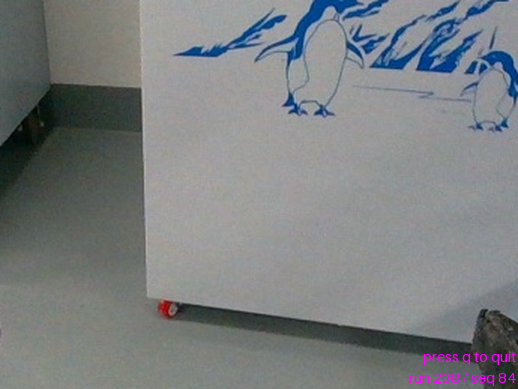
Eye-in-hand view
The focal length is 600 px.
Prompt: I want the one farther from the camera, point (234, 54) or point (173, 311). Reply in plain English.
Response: Point (173, 311), by depth.

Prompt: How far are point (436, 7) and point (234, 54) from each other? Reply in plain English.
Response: Straight line: 7.1 in.

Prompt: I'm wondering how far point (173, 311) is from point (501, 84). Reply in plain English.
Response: ~19.0 in

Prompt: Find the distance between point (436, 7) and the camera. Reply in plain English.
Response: Roughly 21.4 in from the viewpoint.

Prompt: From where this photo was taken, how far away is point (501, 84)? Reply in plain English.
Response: About 22.5 in from the camera.

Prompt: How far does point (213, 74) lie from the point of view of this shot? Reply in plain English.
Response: Roughly 23.2 in.

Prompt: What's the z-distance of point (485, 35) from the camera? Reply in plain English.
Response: Depth: 21.4 in.

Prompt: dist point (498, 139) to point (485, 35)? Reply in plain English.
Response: Somewhere around 4.1 in.

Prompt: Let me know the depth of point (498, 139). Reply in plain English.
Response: It's 23.4 in away.

